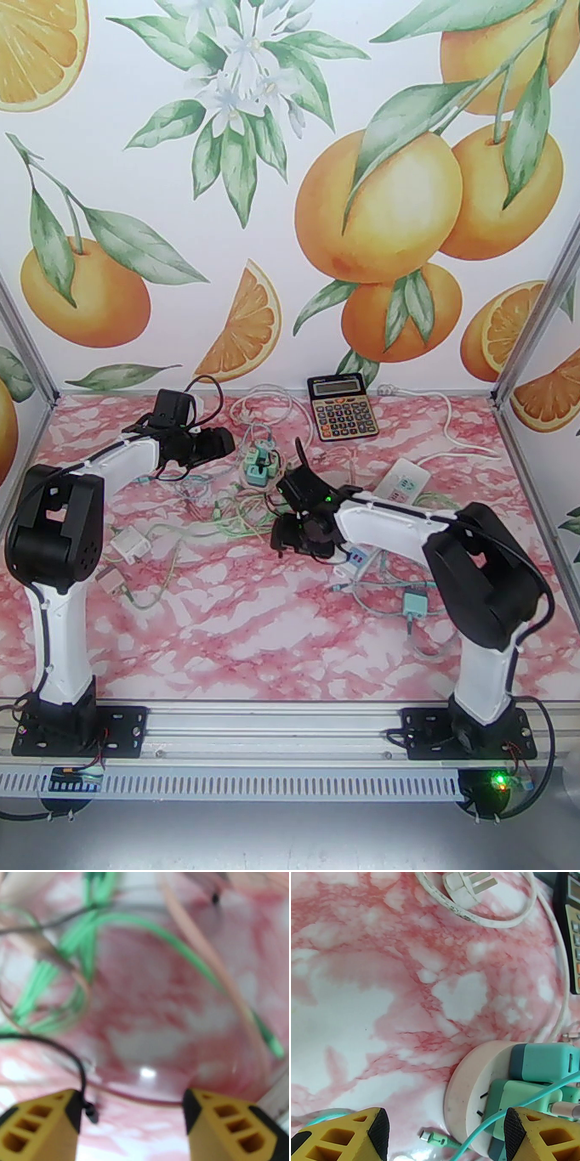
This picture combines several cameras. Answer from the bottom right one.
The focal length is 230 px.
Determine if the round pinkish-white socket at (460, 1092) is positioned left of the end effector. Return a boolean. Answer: false
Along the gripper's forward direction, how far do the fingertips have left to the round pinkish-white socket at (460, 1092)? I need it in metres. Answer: 0.048
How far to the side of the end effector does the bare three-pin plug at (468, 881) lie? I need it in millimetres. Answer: 29 to the right
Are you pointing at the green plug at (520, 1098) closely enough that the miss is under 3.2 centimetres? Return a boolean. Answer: false
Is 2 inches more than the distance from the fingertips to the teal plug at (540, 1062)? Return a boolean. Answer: false
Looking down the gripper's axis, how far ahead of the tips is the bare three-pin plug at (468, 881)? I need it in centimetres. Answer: 12.3
